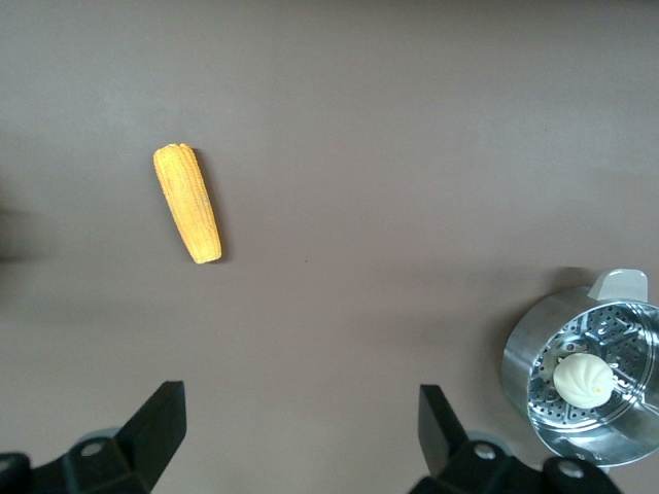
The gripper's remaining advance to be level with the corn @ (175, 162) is 0.34 meters.
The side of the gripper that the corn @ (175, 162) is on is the left.
